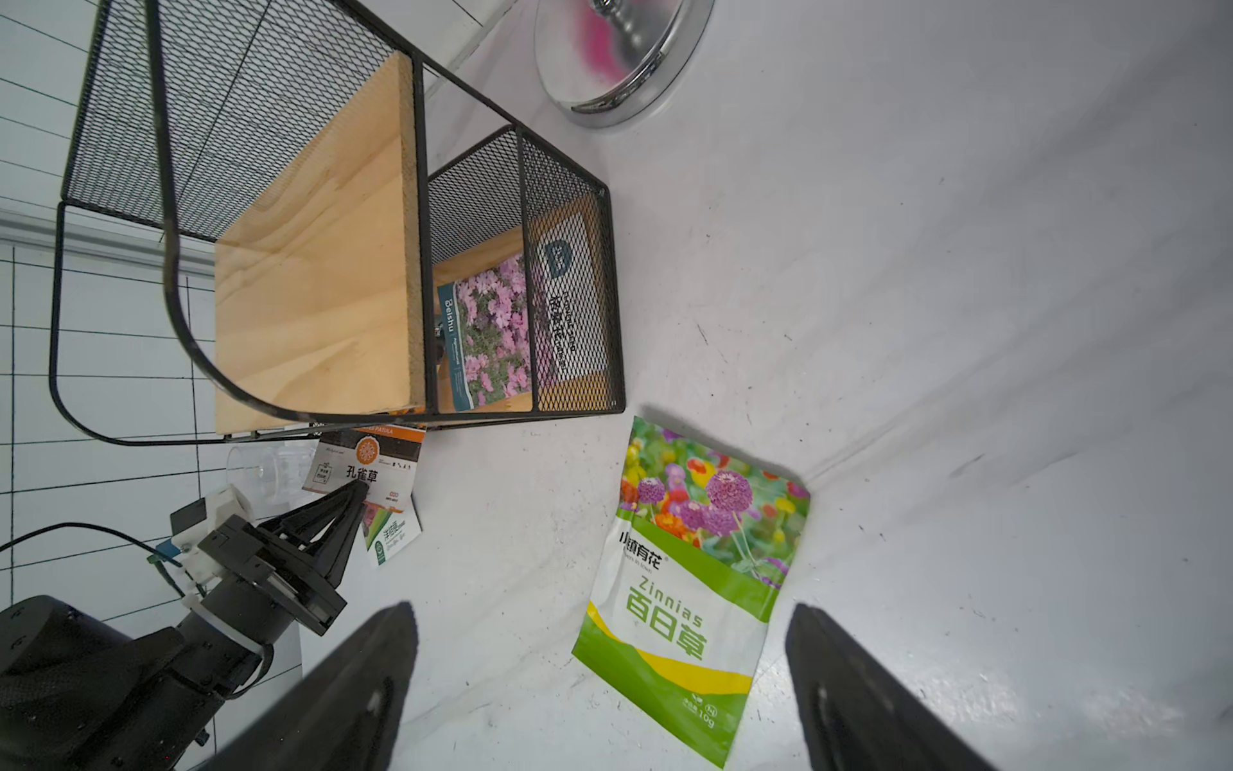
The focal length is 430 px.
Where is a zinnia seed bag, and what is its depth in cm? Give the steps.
Position in the image: (700, 547)
Opposite edges: (641, 708), (725, 455)
Span in pixels = √((725 − 641)² + (708 − 455)²) = 267 px
Actual span ≈ 17.8 cm
Depth = focal length × actual span / span in pixels = 430 × 17.8 / 267 = 28.7 cm
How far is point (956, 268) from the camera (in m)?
0.207
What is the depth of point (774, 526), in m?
0.248
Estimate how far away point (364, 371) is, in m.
0.204
